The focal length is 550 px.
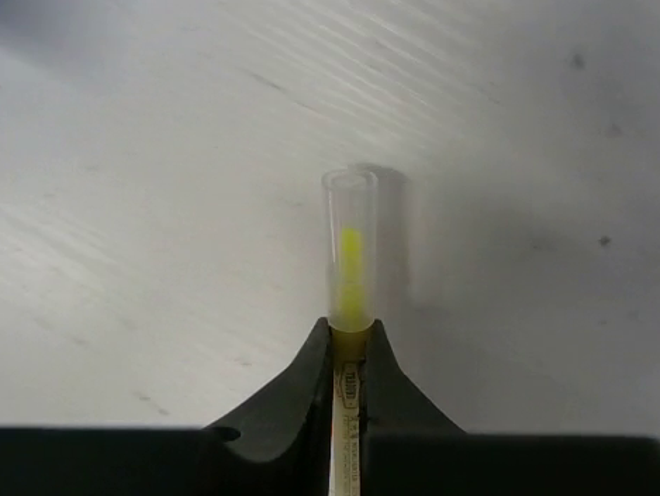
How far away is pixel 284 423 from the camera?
0.263 feet

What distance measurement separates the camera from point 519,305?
0.465 feet

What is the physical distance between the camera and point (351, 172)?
14.3 centimetres

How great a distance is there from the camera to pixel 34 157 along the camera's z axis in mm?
184

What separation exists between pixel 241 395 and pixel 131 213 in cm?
7.5

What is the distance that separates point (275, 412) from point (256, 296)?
0.304ft

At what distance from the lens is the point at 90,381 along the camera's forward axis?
0.777ft

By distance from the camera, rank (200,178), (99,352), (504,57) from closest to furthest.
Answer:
(504,57) → (200,178) → (99,352)

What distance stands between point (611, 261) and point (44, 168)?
0.563 ft

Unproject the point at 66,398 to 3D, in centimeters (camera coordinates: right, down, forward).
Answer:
(-11.6, 6.7, 25.0)

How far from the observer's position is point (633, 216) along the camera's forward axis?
0.393ft

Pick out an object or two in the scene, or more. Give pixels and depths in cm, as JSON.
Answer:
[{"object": "thin beige stick", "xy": [351, 241], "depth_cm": 15.0}]

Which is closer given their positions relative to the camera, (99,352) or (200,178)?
(200,178)

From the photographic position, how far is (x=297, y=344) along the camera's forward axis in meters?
0.180

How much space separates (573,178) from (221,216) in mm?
98

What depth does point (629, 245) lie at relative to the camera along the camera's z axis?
0.404ft

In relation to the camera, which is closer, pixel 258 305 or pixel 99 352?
pixel 258 305

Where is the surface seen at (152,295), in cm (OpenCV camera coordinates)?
(-6.1, 1.6, 19.5)
